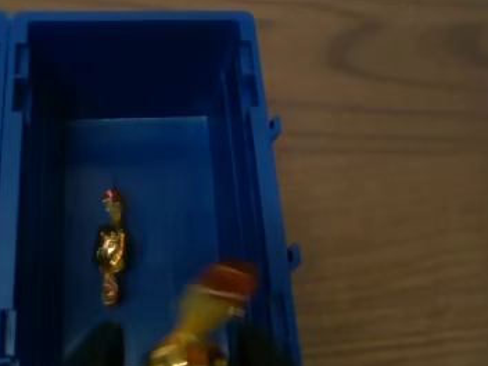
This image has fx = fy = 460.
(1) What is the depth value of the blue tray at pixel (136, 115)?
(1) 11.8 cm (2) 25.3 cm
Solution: 2
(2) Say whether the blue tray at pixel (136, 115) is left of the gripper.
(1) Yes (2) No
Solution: 1
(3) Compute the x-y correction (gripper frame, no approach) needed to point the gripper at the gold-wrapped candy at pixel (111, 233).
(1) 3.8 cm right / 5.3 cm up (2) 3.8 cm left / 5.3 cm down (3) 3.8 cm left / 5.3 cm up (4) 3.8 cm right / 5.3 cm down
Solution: 2
